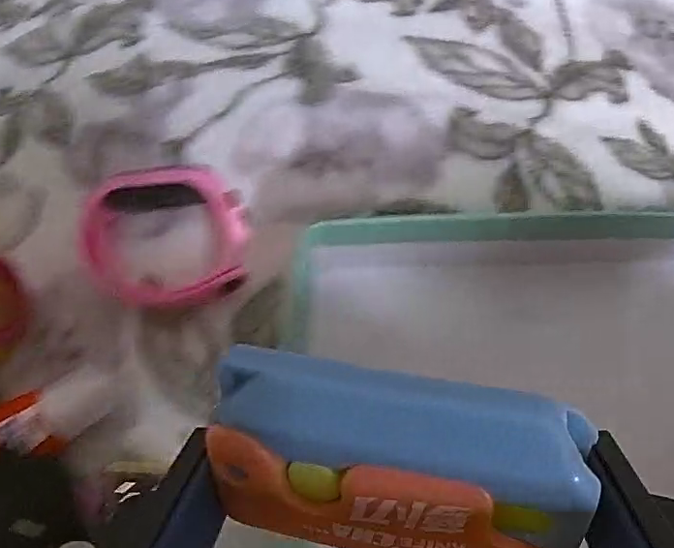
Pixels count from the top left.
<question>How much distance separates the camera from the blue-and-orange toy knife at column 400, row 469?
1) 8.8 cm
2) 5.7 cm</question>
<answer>1)</answer>
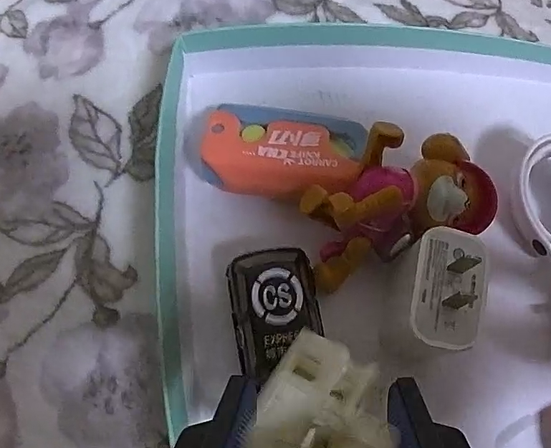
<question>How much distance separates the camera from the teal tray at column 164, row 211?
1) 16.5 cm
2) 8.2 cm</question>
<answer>1)</answer>
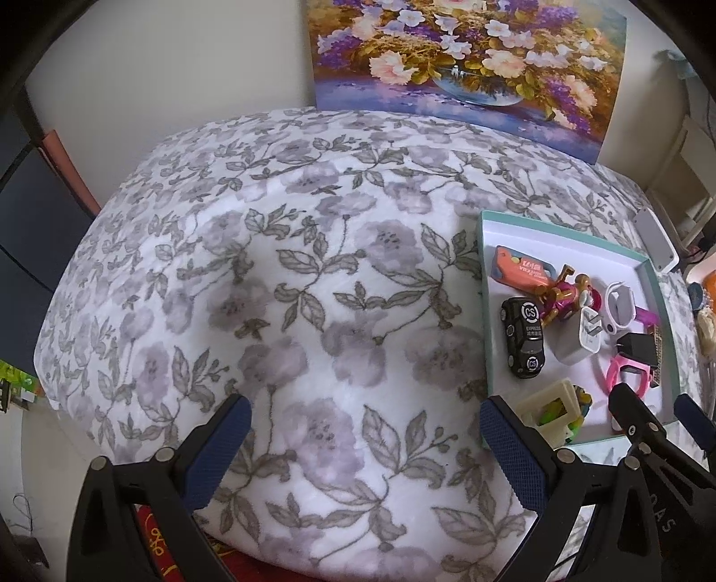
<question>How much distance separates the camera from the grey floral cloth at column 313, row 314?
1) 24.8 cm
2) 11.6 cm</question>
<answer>1)</answer>
